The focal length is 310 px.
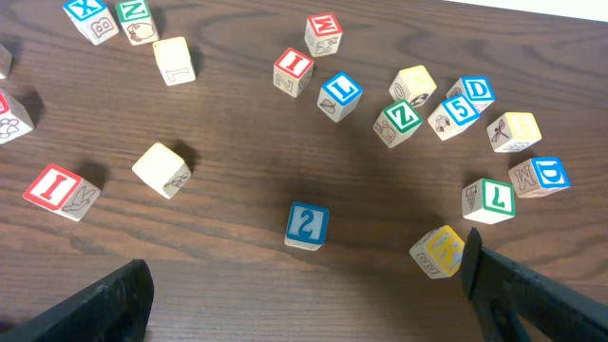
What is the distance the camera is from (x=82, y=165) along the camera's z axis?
26.9 centimetres

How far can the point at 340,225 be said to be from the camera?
0.899 ft

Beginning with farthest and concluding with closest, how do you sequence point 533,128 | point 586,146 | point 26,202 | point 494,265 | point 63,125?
point 586,146 > point 533,128 > point 63,125 > point 26,202 > point 494,265

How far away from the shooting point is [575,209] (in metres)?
0.307

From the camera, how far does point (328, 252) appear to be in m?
0.264

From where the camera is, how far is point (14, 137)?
10.68 inches

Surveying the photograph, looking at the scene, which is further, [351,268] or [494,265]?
[351,268]

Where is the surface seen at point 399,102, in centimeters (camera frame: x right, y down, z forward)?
(9.5, -6.5, 29.7)

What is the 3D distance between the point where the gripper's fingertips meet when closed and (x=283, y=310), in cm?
16.7

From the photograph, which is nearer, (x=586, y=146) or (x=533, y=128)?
(x=533, y=128)

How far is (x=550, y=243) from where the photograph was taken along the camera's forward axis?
28.9 cm

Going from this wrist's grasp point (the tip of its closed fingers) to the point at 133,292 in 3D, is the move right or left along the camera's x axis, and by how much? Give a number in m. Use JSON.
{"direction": "left", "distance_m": 0.046}

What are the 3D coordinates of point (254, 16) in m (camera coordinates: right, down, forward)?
(-0.055, -0.180, 0.360)

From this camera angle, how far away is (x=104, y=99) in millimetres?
297

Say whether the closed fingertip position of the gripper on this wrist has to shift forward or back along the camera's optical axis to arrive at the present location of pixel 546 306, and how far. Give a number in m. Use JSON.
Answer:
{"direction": "back", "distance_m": 0.031}

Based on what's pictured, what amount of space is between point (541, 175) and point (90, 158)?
1.344 feet

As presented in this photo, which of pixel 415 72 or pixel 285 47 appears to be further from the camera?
pixel 285 47

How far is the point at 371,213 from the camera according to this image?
0.282 meters

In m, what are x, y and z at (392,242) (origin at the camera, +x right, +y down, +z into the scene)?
(0.081, 0.065, 0.273)

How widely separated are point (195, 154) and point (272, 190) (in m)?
0.079

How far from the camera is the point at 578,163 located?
329 mm

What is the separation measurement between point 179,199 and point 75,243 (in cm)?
8.5

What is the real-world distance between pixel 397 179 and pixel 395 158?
0.022m

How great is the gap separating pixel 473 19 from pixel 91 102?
461mm

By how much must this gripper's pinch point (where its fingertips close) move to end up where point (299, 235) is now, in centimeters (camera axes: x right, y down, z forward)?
(-0.1, 1.5, 14.1)

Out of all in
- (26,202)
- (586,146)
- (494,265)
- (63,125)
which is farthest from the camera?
(586,146)

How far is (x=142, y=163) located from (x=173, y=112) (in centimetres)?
7.5
